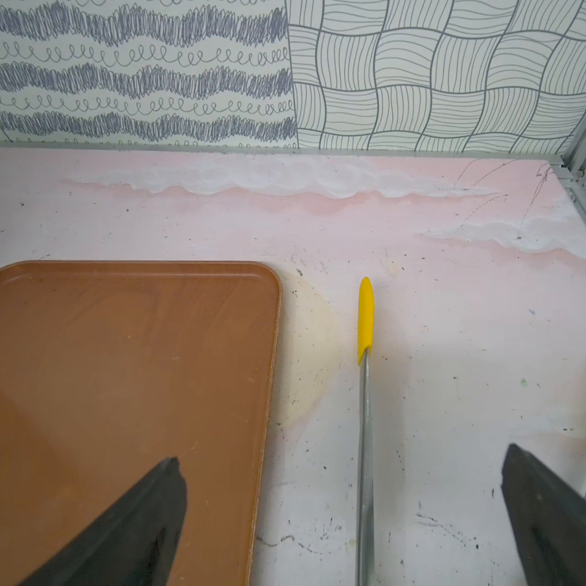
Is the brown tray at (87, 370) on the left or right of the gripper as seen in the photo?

Left

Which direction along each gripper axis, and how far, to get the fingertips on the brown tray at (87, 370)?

7.7 inches to the left, then 3.2 inches down, then 5.3 inches forward

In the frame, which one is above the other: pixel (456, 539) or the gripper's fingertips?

The gripper's fingertips

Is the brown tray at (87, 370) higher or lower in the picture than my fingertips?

Higher

